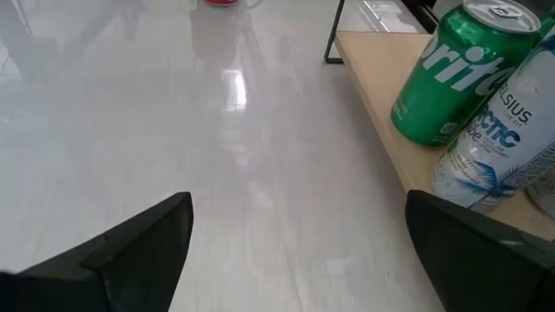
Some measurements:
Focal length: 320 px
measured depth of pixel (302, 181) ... 33 centimetres
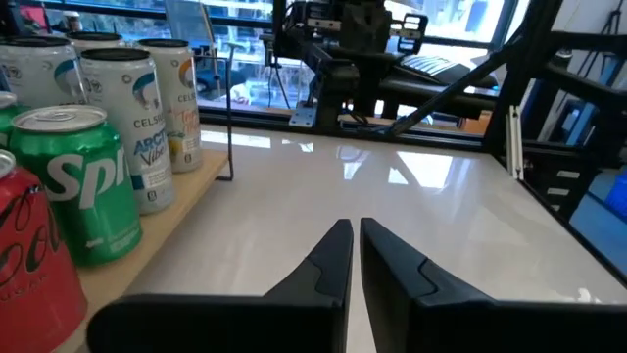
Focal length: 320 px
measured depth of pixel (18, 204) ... 16 centimetres
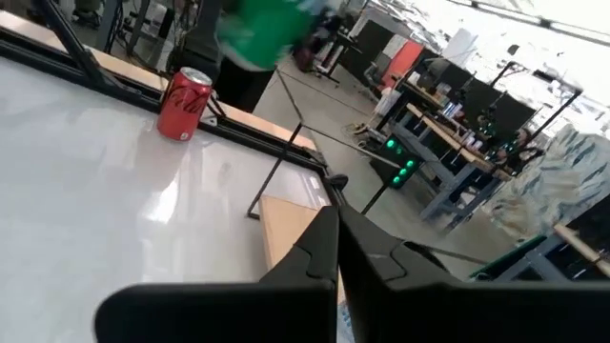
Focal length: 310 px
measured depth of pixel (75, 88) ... 54 centimetres
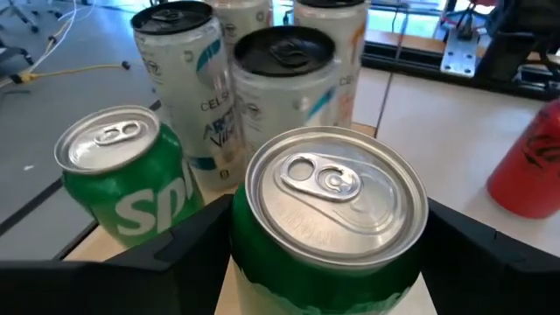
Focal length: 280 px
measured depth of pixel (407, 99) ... 45 centimetres
